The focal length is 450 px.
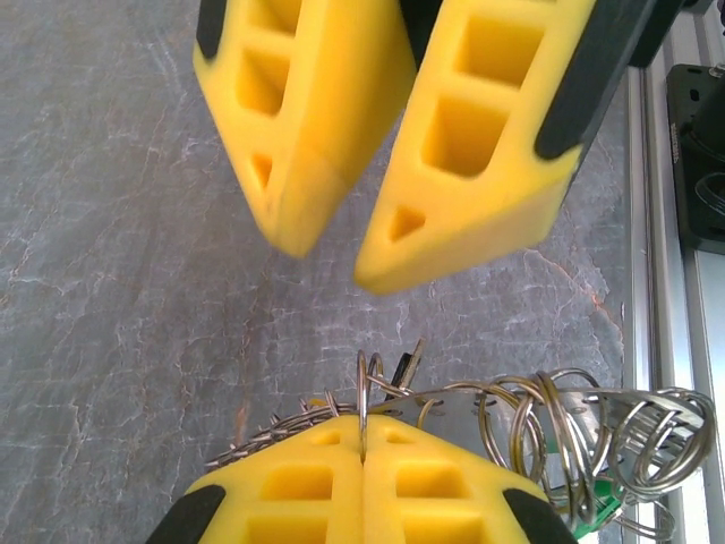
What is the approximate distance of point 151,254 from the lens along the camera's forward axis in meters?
0.303

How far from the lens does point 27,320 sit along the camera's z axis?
278 millimetres

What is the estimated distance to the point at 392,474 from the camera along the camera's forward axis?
69 millimetres

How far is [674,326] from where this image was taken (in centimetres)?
25.6

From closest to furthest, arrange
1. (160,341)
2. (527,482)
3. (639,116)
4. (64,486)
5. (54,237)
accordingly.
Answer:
(527,482) < (64,486) < (160,341) < (54,237) < (639,116)

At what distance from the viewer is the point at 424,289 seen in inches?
10.87

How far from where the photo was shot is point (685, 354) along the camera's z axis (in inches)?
9.70

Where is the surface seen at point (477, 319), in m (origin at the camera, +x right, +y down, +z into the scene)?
(0.071, 0.027, 0.263)

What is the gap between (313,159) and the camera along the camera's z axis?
0.268 ft

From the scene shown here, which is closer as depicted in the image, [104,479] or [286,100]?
[286,100]

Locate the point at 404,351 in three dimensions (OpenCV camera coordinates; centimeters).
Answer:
(2.7, 4.4, 25.1)

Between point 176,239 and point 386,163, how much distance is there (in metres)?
0.164

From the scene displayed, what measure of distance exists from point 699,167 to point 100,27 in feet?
1.918

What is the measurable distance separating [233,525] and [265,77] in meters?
0.072

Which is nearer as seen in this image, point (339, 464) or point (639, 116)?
point (339, 464)

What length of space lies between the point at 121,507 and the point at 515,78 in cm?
24.9

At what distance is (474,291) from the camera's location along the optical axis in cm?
27.3

